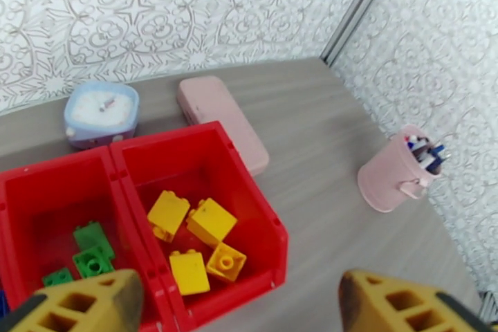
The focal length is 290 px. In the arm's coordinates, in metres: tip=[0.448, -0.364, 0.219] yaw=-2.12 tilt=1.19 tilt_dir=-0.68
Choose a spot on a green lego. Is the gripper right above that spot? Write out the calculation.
Green lego: pixel (91, 264)
Spot straight below the gripper: (177, 320)
Gap right in the picture ~ -0.081 m
Gap up in the picture ~ 0.038 m
Picture right, in the arm's axes = (cos(yaw), sin(yaw)) = (cos(-2.12), sin(-2.12)) = (-0.522, -0.853)
Picture up, in the arm's axes = (-sin(yaw), cos(yaw)) = (0.853, -0.522)
Move = gap right * picture right + gap up * picture up = -0.081 * (-0.522, -0.853) + 0.038 * (0.853, -0.522) = (0.075, 0.049) m
Goal = tip + move = (0.448, -0.364) + (0.075, 0.049) = (0.523, -0.315) m
Length of the move = sqrt(0.075**2 + 0.049**2) = 0.090 m
Lined up (within 0.02 m)? 0.090 >= 0.02, so no
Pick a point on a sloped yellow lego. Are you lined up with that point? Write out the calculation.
Sloped yellow lego: pixel (168, 211)
Spot straight below the gripper: (177, 320)
Gap right in the picture ~ -0.016 m
Gap up in the picture ~ 0.108 m
Picture right, in the arm's axes = (cos(yaw), sin(yaw)) = (cos(-2.12), sin(-2.12)) = (-0.522, -0.853)
Picture up, in the arm's axes = (-sin(yaw), cos(yaw)) = (0.853, -0.522)
Move = gap right * picture right + gap up * picture up = -0.016 * (-0.522, -0.853) + 0.108 * (0.853, -0.522) = (0.100, -0.043) m
Goal = tip + move = (0.448, -0.364) + (0.100, -0.043) = (0.548, -0.407) m
Length of the move = sqrt(0.100**2 + (-0.043)**2) = 0.109 m
Lined up (within 0.02 m)? 0.109 >= 0.02, so no
